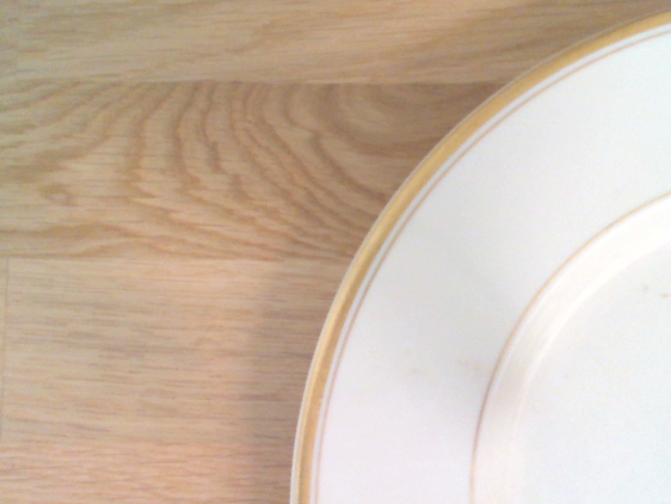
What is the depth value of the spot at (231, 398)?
18.4 cm.

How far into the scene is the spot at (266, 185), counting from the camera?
Its depth is about 18.6 cm.

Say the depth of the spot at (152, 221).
About 18.7 cm.

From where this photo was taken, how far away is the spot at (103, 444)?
About 18.5 cm.

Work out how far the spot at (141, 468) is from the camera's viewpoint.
I'd estimate 18.4 cm.

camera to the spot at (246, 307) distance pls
Its depth is about 18.5 cm.

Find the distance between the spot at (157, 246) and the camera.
It's roughly 18.7 cm from the lens.

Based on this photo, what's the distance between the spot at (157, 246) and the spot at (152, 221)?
Straight line: 0.7 cm.

